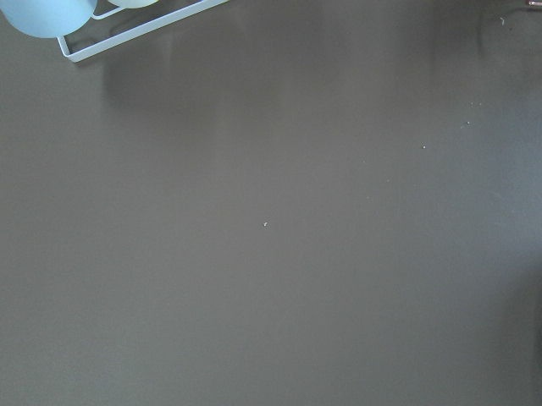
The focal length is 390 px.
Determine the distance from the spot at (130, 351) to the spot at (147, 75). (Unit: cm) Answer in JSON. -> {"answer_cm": 27}
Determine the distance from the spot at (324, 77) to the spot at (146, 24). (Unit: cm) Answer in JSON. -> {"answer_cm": 18}
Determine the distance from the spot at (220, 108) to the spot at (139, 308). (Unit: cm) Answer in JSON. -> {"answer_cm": 21}
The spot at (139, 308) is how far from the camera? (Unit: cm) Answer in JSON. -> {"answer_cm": 38}
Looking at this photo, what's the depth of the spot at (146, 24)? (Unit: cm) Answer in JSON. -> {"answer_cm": 39}
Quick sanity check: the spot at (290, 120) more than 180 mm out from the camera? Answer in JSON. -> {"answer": true}
